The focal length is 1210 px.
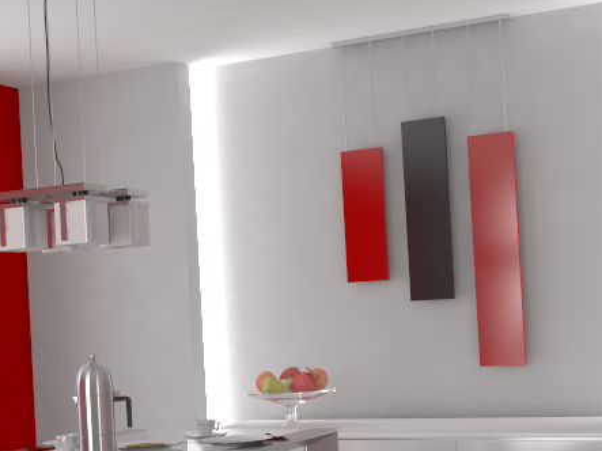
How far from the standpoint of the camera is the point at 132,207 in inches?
129

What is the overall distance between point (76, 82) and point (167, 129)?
1.95ft

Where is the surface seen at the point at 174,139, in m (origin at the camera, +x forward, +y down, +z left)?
(5.76, -0.41, 0.60)

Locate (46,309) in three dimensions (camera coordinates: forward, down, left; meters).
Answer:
(6.04, 0.42, 1.29)

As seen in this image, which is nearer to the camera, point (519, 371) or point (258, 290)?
point (519, 371)

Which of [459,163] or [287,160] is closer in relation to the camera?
[459,163]

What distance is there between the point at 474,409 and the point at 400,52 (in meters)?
1.63

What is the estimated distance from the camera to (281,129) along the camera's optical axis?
575 cm

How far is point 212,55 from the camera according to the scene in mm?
5676

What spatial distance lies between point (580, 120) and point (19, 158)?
9.15 ft

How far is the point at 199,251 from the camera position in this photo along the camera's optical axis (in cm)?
592

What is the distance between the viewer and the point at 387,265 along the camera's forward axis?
5.43 metres

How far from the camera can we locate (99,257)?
592 centimetres

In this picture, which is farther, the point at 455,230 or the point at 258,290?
the point at 258,290

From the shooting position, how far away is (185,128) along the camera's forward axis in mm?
5787

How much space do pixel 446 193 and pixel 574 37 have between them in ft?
2.76

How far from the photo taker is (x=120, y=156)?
5890mm

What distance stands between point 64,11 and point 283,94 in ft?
4.36

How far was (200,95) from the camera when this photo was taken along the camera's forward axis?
5950 millimetres

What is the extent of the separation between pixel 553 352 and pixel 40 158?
273 cm

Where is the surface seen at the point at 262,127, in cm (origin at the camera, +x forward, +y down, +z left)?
(579, -47, 18)
